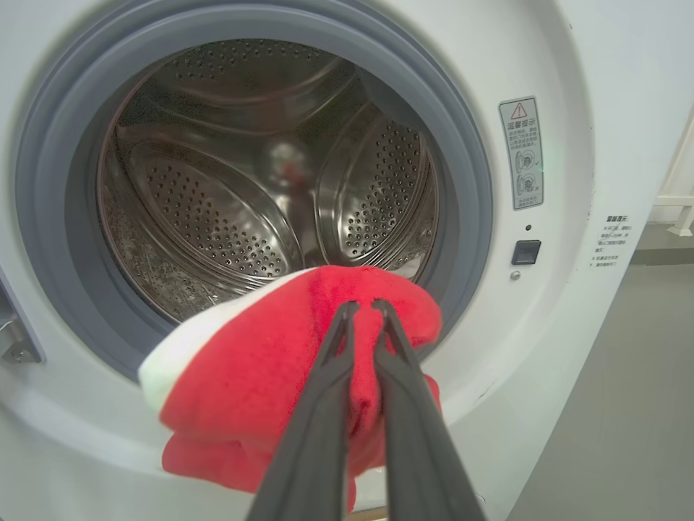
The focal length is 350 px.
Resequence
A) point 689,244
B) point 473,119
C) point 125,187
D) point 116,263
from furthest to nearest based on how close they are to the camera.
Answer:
1. point 689,244
2. point 125,187
3. point 116,263
4. point 473,119

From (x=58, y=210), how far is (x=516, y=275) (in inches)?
13.15

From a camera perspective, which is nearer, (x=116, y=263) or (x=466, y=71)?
(x=466, y=71)

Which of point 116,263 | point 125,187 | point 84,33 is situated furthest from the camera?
point 125,187

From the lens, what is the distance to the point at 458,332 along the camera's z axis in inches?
12.42

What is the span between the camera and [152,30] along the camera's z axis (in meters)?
0.188

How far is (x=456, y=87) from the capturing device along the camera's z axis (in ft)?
0.726

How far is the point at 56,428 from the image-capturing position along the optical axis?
0.935ft

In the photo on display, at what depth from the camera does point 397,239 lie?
0.644 metres

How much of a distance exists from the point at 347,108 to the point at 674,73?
405 mm

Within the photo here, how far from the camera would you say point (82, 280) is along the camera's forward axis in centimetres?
24.8

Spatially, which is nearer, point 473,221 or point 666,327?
point 473,221

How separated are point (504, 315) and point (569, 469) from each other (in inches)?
18.96

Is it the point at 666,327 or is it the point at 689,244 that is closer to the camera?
the point at 666,327

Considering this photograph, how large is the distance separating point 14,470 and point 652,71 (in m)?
0.580

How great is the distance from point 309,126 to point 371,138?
0.325 feet

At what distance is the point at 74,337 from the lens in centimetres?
26.5

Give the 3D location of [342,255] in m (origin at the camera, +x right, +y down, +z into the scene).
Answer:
(-0.007, -0.008, 0.649)

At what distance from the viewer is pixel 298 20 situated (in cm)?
19.4

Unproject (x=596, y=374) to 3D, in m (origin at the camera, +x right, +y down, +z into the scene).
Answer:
(0.586, 0.268, 0.771)

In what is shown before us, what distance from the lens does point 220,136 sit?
0.548 meters

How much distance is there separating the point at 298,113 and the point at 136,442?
1.522 ft

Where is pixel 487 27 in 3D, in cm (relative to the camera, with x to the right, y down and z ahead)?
(8.3, -13.8, 20.6)
